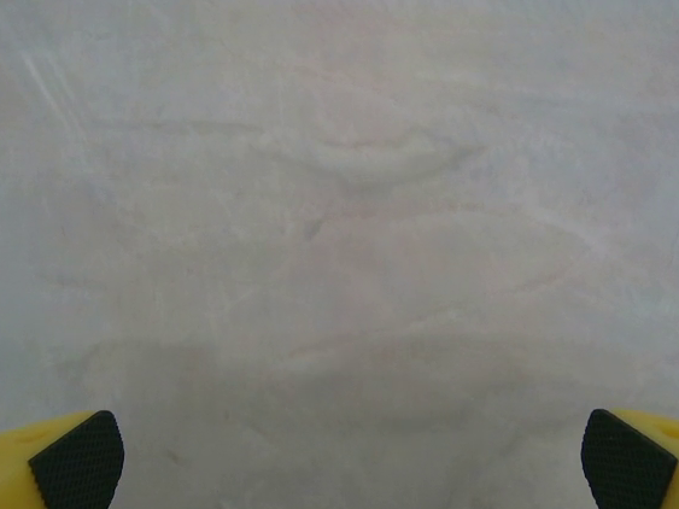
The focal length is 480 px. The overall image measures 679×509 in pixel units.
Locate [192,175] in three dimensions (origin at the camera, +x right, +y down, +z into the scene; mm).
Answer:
(-60, -32, 195)

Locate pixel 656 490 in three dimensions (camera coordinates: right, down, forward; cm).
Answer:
(4.9, 3.7, 7.2)

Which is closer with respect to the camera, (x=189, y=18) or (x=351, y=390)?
(x=351, y=390)

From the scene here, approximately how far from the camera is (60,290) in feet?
0.537

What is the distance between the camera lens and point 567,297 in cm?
16.0

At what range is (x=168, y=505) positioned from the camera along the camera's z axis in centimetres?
12.4

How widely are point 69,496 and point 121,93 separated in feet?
0.655

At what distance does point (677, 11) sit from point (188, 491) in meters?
0.344

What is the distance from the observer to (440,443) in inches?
5.23

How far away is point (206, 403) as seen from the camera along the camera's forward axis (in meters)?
0.140

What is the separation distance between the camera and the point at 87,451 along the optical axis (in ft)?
0.274

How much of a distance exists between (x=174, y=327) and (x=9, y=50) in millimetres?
203

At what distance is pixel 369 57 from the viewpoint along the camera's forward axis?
24.4 cm

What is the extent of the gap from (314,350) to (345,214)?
5.7 centimetres

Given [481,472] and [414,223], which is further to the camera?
[414,223]

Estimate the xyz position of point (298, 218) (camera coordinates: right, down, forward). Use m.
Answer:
(-0.016, -0.014, 0.181)

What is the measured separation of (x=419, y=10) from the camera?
0.272 metres

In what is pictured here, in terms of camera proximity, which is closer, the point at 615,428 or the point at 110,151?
the point at 615,428

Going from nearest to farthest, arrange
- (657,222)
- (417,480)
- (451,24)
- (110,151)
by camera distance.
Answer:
1. (417,480)
2. (657,222)
3. (110,151)
4. (451,24)

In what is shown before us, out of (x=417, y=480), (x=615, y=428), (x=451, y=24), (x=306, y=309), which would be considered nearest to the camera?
(x=615, y=428)

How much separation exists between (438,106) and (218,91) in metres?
0.105

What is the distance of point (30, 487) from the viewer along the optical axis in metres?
0.069

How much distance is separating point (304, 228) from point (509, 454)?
101 mm
